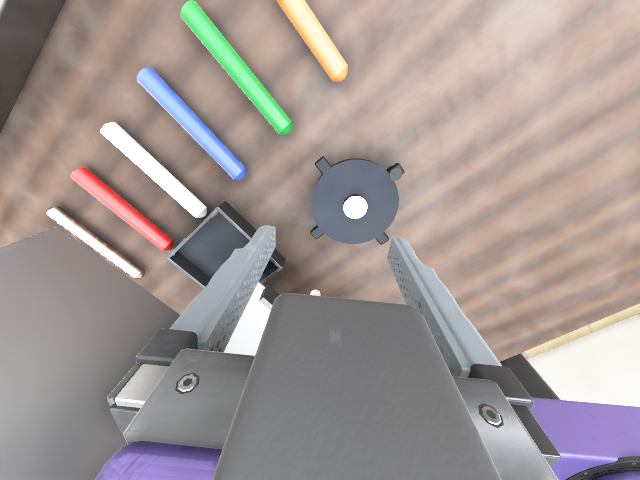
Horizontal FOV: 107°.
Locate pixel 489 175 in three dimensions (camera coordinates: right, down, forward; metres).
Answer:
(0.186, -0.071, 0.259)

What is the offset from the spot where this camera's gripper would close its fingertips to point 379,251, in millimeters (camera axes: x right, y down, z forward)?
(68, 13, 136)

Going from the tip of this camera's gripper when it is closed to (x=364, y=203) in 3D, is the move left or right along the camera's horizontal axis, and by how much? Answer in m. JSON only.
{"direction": "right", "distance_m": 0.036}

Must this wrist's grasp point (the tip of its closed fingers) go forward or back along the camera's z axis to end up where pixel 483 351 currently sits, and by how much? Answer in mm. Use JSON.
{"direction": "back", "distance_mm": 88}

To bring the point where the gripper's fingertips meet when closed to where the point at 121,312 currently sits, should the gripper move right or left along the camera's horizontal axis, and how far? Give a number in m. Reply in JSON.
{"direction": "left", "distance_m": 0.104}

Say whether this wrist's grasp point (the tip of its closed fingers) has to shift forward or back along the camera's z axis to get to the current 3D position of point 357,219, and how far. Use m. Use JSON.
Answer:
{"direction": "forward", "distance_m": 0.082}

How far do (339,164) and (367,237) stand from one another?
84 mm

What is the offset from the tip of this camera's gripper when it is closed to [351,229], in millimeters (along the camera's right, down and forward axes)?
(25, -13, 87)

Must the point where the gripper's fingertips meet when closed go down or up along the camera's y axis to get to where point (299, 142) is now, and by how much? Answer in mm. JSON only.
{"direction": "up", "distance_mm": 106}

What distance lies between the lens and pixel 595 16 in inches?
7.88

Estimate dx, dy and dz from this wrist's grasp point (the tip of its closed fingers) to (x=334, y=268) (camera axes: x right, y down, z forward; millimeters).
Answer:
(11, 37, 150)

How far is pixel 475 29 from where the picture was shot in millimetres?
206

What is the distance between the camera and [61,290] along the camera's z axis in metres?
0.100

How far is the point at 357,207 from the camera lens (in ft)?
0.776

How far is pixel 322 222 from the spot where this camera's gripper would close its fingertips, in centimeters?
8.8

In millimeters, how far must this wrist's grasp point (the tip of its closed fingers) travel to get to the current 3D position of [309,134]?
139

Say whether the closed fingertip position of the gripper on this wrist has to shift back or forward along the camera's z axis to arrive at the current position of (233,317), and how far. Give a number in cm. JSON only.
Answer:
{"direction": "back", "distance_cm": 7.2}

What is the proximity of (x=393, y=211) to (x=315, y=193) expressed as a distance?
8.3 cm

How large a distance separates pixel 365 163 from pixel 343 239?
0.083m

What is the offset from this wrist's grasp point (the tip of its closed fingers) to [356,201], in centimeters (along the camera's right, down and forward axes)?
(2.7, -4.0, 6.6)
